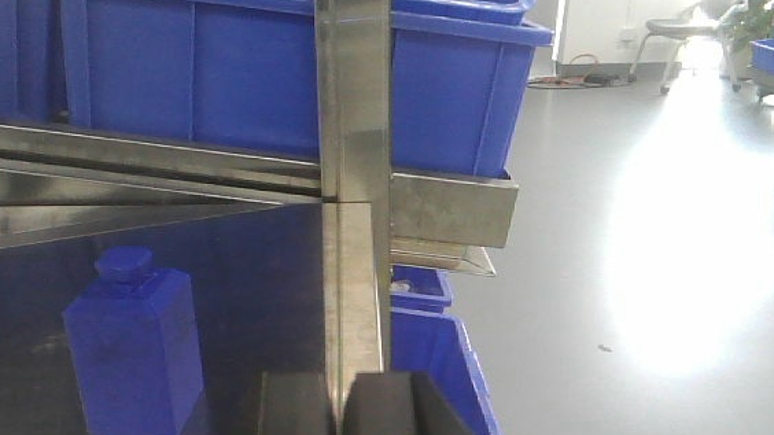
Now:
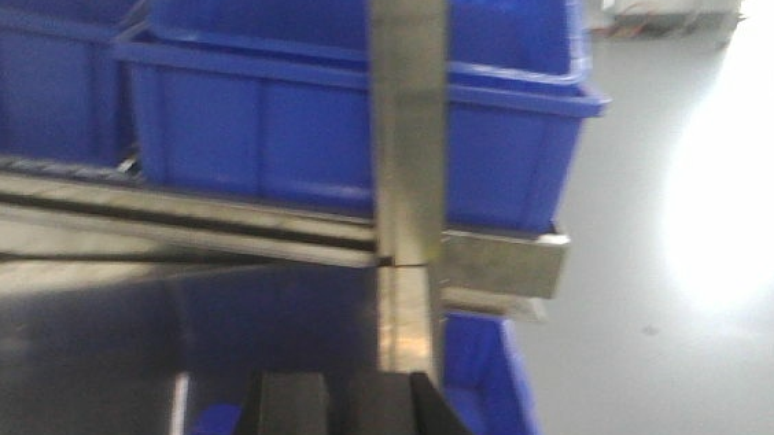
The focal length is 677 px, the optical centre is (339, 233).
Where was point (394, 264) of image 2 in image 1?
[338, 201]
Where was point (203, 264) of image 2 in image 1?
[133, 206]
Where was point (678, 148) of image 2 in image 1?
[626, 181]
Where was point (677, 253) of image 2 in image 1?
[630, 274]
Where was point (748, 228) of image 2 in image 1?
[698, 251]
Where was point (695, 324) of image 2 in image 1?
[651, 339]
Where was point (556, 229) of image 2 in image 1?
[506, 174]
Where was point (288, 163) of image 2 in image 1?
[228, 104]
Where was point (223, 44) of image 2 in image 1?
out of view
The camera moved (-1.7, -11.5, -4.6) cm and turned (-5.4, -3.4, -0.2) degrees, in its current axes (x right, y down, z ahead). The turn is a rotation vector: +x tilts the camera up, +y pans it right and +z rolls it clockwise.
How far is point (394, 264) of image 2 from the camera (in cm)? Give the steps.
In image 1: (338, 201)
Lens distortion: small
Corrected for the turn = (338, 201) rotated by (5.4, 3.4, 0.2) degrees = (379, 137)
Disparity in y = 137 − 264 = -127 px
Pixels from centre = 137 − 233 = -96 px
Depth = (focal length × move down − pixels from centre × move ahead) / disparity = (677 × (-11.5) − (-96) × (-4.6)) / (-127) = (-7785.5 − 441.6) / (-127) = -8227.1 / (-127) = 64.8 cm
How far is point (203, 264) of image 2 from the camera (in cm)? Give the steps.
In image 1: (133, 206)
Lens distortion: small
Corrected for the turn = (133, 206) rotated by (5.4, 3.4, 0.2) degrees = (175, 142)
Disparity in y = 142 − 264 = -122 px
Pixels from centre = 142 − 233 = -91 px
Depth = (focal length × move down − pixels from centre × move ahead) / disparity = (677 × (-11.5) − (-91) × (-4.6)) / (-122) = (-7785.5 − 418.6) / (-122) = -8204.1 / (-122) = 67.2 cm
